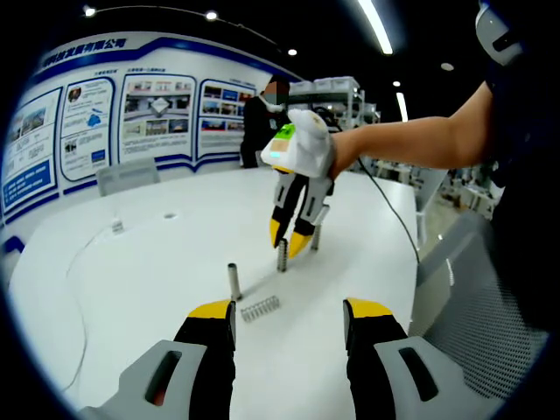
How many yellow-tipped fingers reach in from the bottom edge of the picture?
Two fingers
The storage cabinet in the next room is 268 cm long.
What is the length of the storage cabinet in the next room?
268 cm
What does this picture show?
A fisheye view over a white table where someone uses a hand-held gripper with yellow tips near small metal springs and posts, with display boards on the wall behind.
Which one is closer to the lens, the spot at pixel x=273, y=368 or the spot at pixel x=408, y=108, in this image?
the spot at pixel x=273, y=368
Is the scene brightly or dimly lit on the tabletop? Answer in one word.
Brightly
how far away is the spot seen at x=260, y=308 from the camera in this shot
21.5 cm
